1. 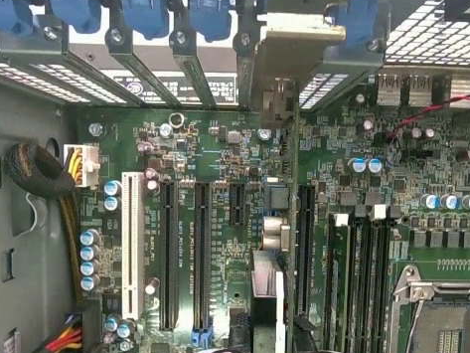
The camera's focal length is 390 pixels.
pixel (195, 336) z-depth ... 23.0 centimeters
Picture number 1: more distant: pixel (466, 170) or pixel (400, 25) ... pixel (466, 170)
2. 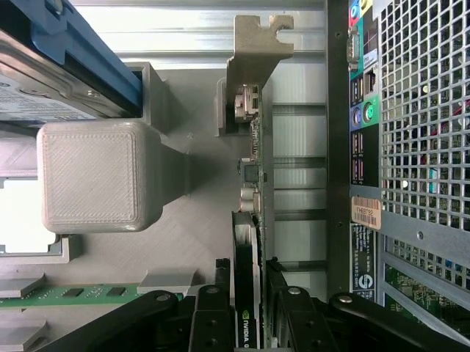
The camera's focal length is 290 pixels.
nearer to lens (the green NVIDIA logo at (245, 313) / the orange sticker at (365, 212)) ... the green NVIDIA logo
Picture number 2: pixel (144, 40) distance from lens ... 21.4 centimeters
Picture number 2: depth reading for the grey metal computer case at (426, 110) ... 12.6 centimeters
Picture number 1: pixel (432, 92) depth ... 22.1 centimeters
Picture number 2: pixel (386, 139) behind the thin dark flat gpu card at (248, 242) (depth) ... 2.2 centimeters
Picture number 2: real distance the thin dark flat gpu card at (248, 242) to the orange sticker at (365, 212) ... 8.9 centimeters
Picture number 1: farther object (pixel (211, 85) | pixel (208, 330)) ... pixel (208, 330)
